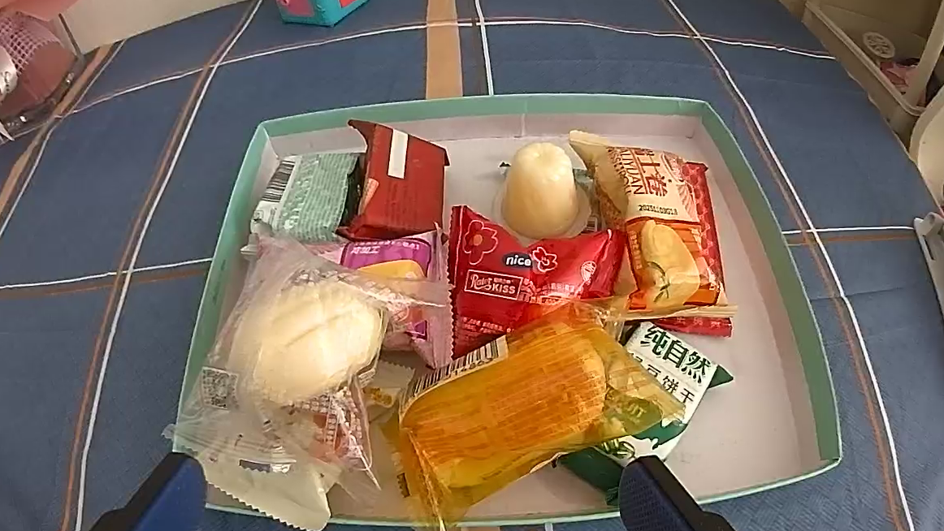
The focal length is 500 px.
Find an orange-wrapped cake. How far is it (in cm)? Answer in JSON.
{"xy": [521, 396], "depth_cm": 15.3}
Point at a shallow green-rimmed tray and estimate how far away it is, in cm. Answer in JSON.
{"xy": [781, 258], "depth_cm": 19.9}
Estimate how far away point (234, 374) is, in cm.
15.5
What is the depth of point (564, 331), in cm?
16.2
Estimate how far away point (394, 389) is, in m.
0.211
